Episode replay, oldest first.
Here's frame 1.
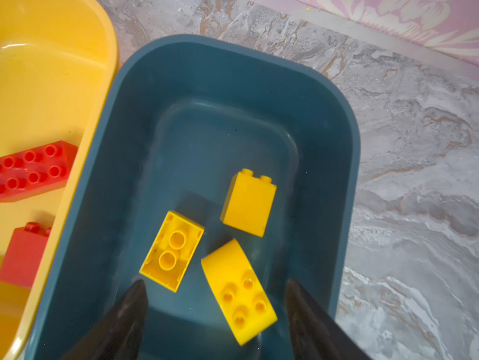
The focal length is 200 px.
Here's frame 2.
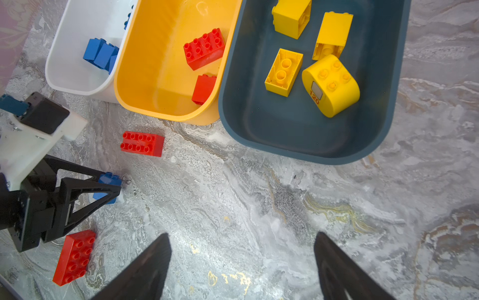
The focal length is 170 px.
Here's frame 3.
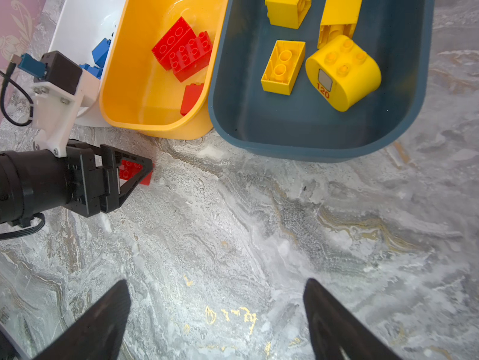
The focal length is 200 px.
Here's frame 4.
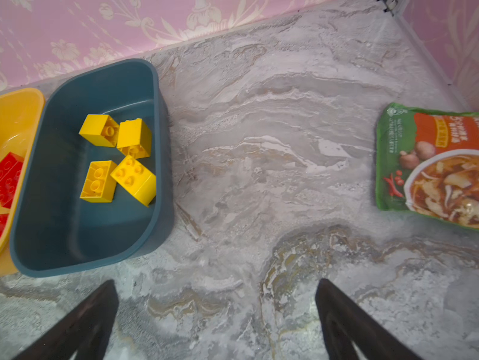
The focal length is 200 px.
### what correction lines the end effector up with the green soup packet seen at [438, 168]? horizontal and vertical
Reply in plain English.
The sideways and vertical offset from the gripper's axis to the green soup packet seen at [438, 168] is 21.9 cm to the right and 0.5 cm up.

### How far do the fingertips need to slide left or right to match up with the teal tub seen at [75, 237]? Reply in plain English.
Seen from the wrist camera, the teal tub seen at [75, 237] is offset from the fingertips by 17.3 cm to the left.

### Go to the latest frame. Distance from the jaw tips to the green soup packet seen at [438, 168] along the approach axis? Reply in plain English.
The along-axis distance from the fingertips to the green soup packet seen at [438, 168] works out to 11.3 cm.

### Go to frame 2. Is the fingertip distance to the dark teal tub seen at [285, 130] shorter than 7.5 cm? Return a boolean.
false

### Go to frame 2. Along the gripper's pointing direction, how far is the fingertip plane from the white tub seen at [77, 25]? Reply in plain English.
The approach-axis offset between the TCP and the white tub seen at [77, 25] is 30.9 cm.

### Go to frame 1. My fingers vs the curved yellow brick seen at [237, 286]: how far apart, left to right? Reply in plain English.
For the fingers to line up with the curved yellow brick seen at [237, 286], the hand should shift 1.8 cm to the right.

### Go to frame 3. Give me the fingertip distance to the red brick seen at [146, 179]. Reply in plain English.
The separation between the fingertips and the red brick seen at [146, 179] measures 22.9 cm.

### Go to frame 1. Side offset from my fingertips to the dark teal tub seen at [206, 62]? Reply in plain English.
The lateral move that lines the hand up with the dark teal tub seen at [206, 62] is 0.4 cm to the left.

